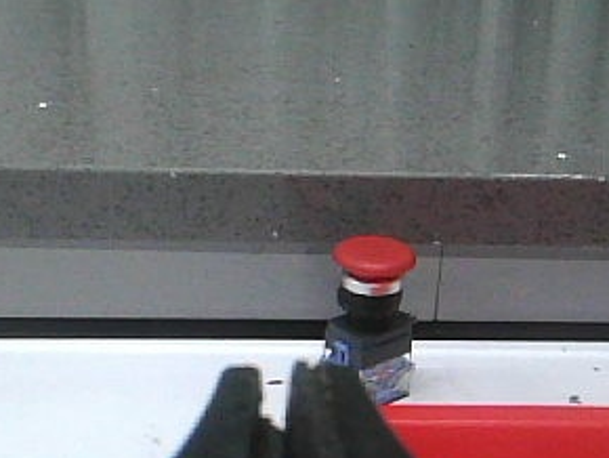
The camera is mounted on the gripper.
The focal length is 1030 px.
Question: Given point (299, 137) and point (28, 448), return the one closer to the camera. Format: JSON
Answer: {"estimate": "point (28, 448)"}

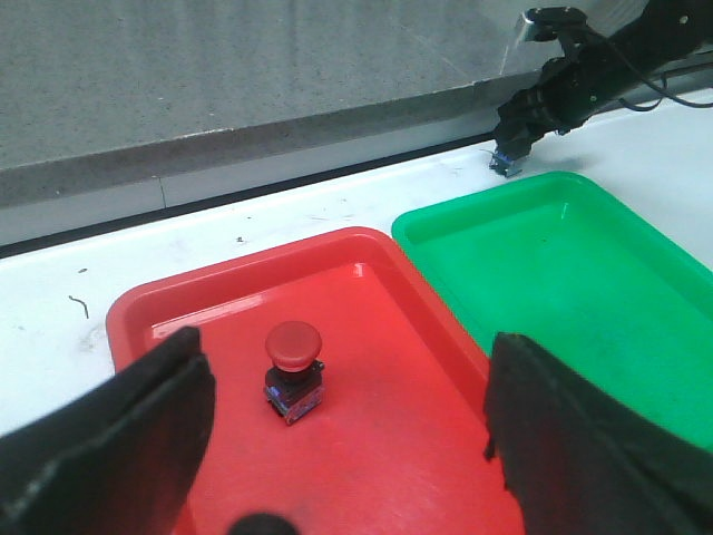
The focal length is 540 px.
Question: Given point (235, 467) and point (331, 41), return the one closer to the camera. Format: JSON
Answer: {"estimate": "point (235, 467)"}

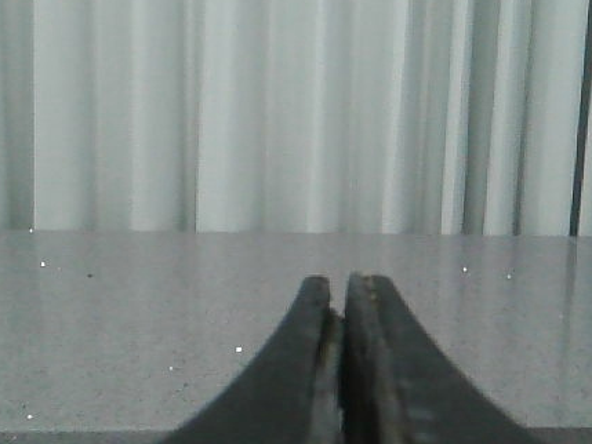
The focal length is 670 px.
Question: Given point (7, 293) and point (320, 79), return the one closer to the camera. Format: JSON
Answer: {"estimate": "point (7, 293)"}

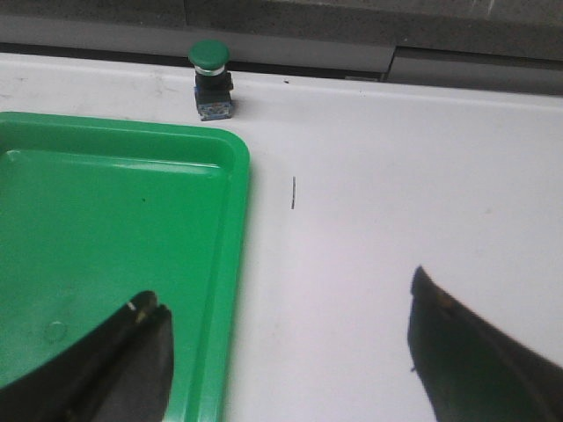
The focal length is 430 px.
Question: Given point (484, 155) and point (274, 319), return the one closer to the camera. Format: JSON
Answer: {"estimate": "point (274, 319)"}

